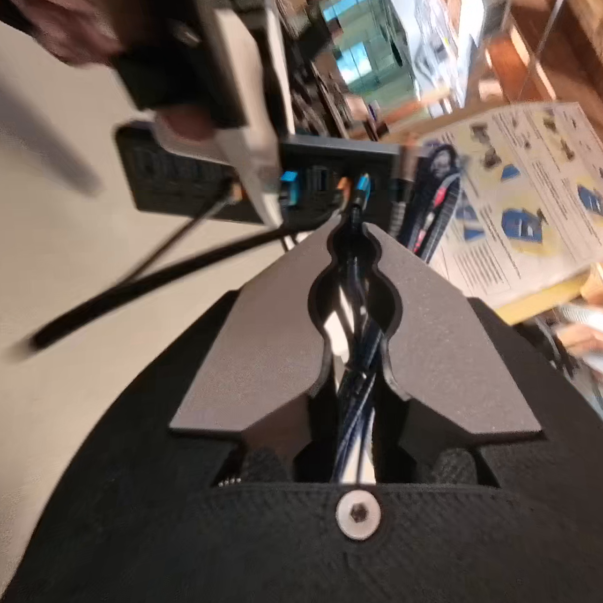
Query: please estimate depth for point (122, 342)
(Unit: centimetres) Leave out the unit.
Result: 21.7
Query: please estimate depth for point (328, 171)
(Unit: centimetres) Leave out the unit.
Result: 18.5
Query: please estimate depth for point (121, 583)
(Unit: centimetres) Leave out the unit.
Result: 5.3
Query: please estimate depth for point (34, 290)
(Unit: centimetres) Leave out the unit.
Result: 18.8
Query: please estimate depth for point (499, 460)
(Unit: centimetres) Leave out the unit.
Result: 6.1
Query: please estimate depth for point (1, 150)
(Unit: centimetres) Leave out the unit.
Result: 19.8
